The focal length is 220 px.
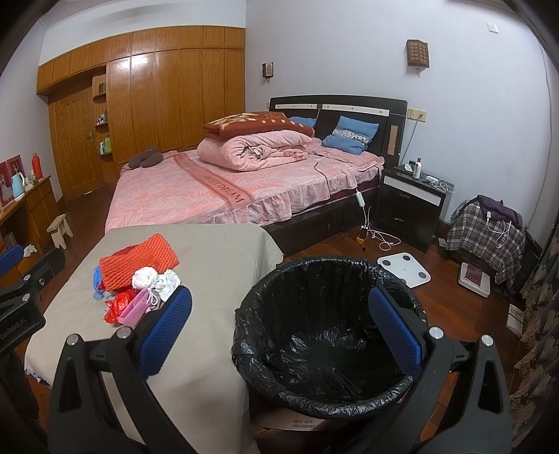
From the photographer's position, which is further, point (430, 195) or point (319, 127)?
point (319, 127)

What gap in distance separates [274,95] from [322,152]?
1618 mm

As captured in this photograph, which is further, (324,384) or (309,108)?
(309,108)

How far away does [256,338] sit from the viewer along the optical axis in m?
0.30

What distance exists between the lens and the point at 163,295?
1.176ft

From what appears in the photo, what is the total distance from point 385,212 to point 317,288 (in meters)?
1.25

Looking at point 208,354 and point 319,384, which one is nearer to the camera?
point 208,354

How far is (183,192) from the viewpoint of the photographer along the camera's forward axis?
3.366 feet

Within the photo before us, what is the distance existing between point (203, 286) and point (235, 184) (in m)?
0.78

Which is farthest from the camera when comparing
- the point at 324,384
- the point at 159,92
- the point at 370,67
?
the point at 159,92

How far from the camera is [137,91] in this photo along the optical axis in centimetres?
210.9

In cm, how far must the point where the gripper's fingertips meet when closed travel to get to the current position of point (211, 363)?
25.4

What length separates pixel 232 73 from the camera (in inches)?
111.16

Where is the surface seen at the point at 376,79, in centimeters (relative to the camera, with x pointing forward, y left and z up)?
(141.7, -85.6, 133.9)

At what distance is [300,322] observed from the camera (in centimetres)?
44.5

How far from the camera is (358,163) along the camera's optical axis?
4.812ft

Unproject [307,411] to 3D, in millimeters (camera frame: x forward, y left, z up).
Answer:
(198, -34, -234)

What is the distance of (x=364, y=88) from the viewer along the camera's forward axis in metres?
1.56

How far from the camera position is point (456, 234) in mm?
1083

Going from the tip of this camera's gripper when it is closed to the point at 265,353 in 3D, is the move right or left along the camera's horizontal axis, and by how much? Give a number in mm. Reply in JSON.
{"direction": "left", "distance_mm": 26}

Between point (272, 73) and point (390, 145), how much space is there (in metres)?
2.03

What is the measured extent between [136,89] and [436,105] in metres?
3.61

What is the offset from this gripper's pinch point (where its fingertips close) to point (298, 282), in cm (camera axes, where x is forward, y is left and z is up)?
(31.8, -3.6, -7.7)

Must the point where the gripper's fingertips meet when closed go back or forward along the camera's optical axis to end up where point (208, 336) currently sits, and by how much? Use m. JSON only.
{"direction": "forward", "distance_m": 0.191}

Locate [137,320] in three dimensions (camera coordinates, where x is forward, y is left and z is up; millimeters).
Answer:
(305, 265, -170)

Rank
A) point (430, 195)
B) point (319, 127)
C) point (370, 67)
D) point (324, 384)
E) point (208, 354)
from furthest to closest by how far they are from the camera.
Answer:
point (319, 127) > point (370, 67) > point (430, 195) > point (324, 384) > point (208, 354)

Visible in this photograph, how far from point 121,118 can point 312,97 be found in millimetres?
2687
